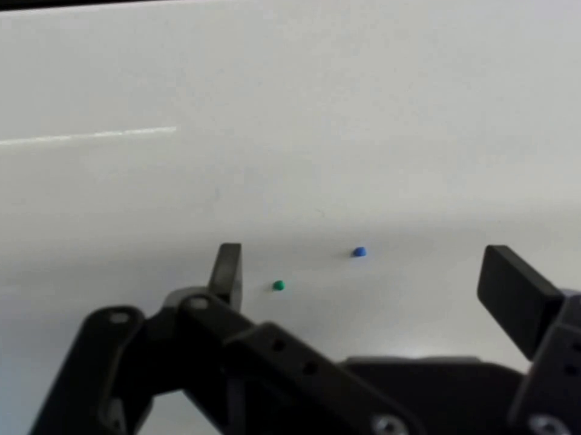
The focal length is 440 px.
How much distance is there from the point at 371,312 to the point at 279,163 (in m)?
0.12

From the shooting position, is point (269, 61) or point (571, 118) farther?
point (571, 118)

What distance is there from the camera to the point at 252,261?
26.6cm

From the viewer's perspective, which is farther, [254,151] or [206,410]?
[254,151]

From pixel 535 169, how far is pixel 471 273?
0.07 meters

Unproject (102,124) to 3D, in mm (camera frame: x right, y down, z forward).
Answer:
(-98, -49, 228)

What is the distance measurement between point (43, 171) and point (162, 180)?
6.2 centimetres

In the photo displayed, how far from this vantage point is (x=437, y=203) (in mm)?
268

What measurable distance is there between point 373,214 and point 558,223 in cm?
12.0

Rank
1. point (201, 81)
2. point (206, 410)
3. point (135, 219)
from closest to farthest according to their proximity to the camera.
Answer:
point (206, 410), point (201, 81), point (135, 219)

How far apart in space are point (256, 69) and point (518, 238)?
192 mm

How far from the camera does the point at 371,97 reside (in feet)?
0.79

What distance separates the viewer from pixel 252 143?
0.794ft

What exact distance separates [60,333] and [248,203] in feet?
0.46

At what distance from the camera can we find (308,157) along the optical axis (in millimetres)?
249

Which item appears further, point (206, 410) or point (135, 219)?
point (135, 219)

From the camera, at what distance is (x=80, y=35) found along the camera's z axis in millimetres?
213

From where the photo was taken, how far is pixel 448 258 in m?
0.28

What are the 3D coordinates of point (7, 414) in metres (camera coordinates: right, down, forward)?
(-0.183, 0.128, 0.281)

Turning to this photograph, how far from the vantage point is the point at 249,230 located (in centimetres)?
25.9

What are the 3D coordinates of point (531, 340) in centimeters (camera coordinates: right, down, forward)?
(7.0, 3.6, 13.2)

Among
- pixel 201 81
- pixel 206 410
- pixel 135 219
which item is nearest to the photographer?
pixel 206 410

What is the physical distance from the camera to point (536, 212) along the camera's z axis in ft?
0.91
